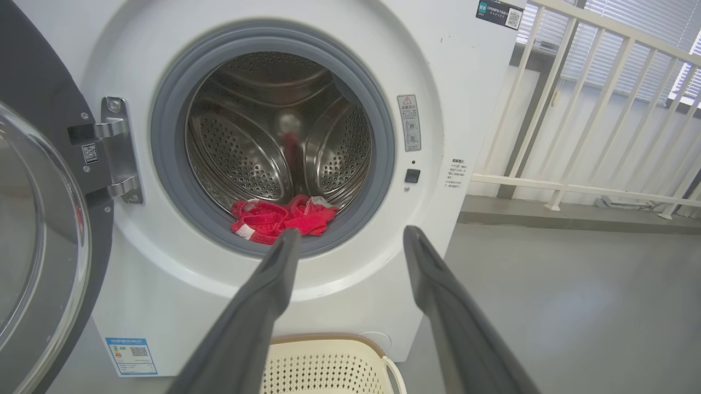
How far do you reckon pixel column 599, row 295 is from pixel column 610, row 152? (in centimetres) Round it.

106 cm

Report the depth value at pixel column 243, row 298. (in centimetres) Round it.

7 cm

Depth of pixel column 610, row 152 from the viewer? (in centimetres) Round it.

155 cm

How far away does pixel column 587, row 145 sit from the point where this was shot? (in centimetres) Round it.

146 cm

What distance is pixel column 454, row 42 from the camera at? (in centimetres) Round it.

33 cm

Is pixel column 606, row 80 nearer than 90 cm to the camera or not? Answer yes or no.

No

